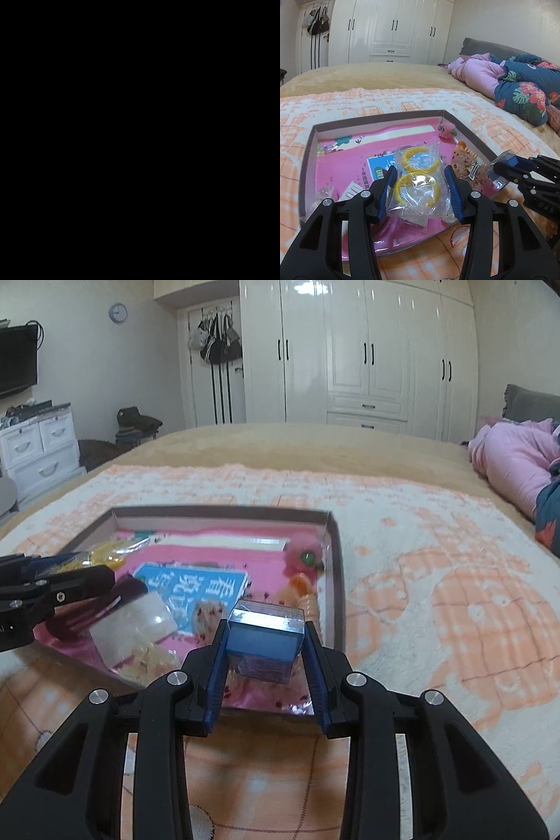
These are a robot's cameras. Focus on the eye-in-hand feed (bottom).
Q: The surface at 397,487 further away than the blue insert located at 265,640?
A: Yes.
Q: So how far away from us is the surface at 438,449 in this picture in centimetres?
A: About 103.4cm.
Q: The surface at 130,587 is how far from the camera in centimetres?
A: About 20.3cm.
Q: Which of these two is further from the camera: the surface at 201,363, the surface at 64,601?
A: The surface at 201,363.
